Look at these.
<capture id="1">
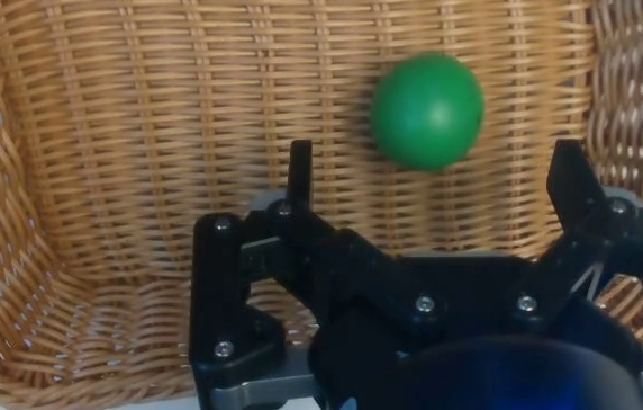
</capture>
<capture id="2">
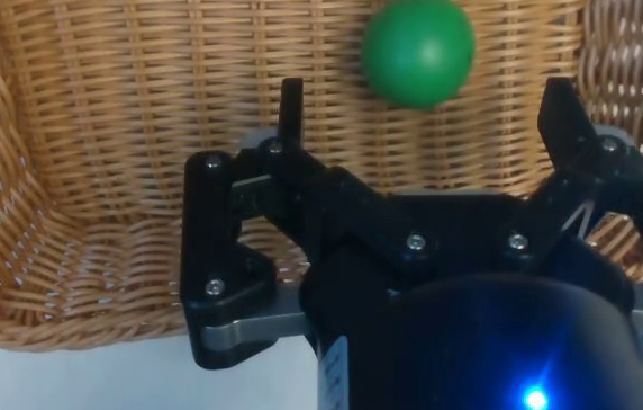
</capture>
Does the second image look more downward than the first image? Yes.
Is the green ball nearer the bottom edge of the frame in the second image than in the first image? No.
